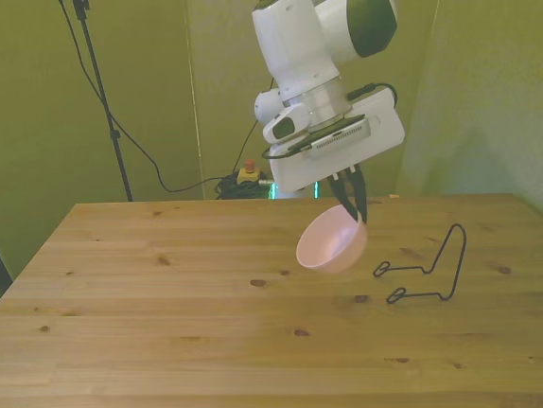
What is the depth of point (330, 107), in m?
0.498
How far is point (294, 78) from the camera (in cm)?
49.3
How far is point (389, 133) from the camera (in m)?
0.531
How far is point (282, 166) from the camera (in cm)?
55.0
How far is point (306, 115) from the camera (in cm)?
50.4
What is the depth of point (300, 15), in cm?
46.4
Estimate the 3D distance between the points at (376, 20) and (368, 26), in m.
0.012
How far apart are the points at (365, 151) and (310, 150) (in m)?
0.079
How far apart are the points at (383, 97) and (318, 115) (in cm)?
9.9
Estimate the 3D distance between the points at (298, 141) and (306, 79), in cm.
8.1
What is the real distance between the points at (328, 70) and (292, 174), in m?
0.147
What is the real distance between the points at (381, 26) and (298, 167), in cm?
21.5
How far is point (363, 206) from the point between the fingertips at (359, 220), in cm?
2.8
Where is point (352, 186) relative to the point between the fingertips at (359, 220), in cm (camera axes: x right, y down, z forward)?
-2.1, -5.1, -3.0
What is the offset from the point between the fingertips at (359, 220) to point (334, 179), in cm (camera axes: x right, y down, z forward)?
-4.9, -6.0, -3.3
